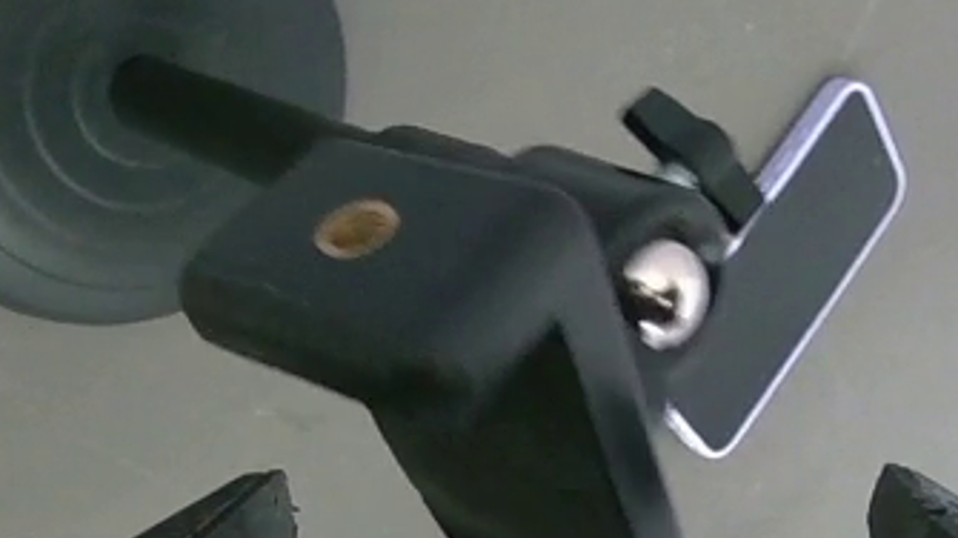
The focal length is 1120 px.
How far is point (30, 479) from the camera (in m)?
0.273
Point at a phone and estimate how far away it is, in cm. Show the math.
Position in the image: (830, 181)
Edges: (672, 425), (880, 113)
Apparent size = √((880 − 672)² + (425 − 113)²) = 375 px
Real size ≈ 15.5 cm
Depth = focal length × real size / apparent size = 1120 × 15.5 / 375 = 46.3 cm
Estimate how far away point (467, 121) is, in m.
0.327
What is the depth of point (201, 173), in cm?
26.0
